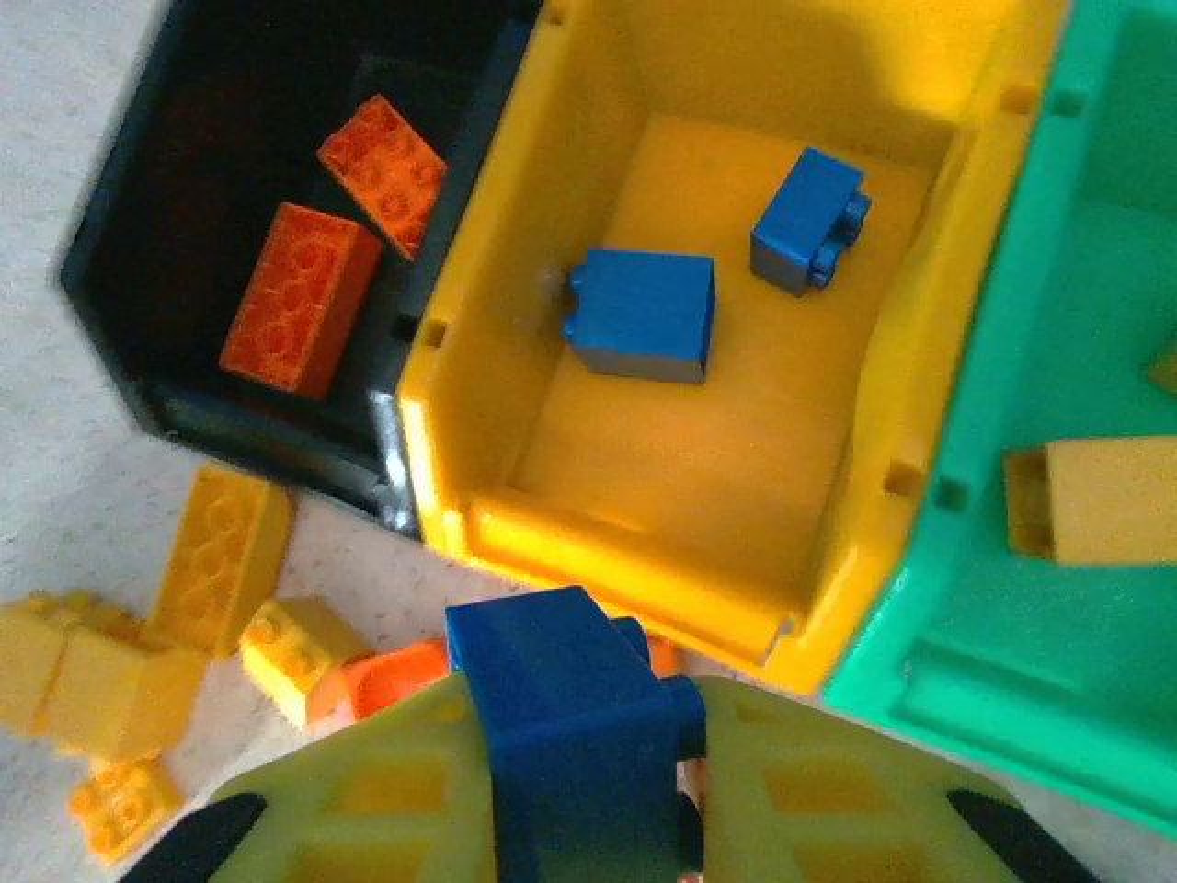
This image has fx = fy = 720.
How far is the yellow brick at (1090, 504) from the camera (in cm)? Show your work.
Real size ≈ 3.2 cm
Opposite edges: (1089, 438), (1092, 563)
Size in the image = √((1092 - 1089)² + (563 - 438)²) = 125 px
Depth = focal length × real size / size in the image = 720 × 3.2 / 125 = 18.4 cm
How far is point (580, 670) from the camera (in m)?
0.078
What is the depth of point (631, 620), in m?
0.094
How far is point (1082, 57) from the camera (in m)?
0.154
